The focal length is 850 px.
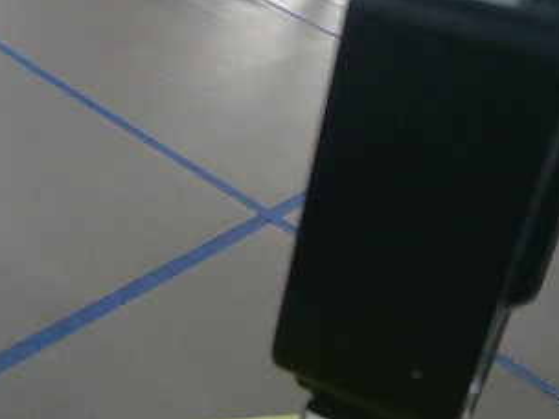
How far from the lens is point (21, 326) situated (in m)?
0.41

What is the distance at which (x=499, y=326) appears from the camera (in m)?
0.13

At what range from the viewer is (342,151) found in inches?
4.70

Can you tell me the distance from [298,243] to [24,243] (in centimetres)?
36.2

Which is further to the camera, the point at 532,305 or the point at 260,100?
the point at 260,100

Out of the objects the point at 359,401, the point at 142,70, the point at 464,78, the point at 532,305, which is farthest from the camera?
the point at 142,70

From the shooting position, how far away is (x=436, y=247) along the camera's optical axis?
0.12 m

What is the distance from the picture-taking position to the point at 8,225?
0.47 meters

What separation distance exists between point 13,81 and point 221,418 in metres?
0.33

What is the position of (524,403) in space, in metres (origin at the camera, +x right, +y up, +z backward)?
(0.135, -0.107, -0.484)

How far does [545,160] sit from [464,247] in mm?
16

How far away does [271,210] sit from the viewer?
1.881 feet

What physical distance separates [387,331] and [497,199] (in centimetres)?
2.6

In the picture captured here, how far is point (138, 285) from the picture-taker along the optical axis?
460 mm

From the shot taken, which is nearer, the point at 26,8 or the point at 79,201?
the point at 79,201

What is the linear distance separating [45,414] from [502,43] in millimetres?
306

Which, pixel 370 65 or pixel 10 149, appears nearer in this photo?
pixel 370 65

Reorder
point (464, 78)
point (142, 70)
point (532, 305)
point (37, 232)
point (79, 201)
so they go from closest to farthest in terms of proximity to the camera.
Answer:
point (464, 78) < point (37, 232) < point (79, 201) < point (532, 305) < point (142, 70)

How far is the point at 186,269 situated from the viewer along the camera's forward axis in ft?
1.60

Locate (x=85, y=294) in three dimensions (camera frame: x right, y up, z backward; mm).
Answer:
(-101, -45, -439)

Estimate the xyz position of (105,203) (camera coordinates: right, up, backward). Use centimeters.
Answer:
(-10.7, 0.4, -51.9)

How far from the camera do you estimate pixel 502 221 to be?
0.12 metres
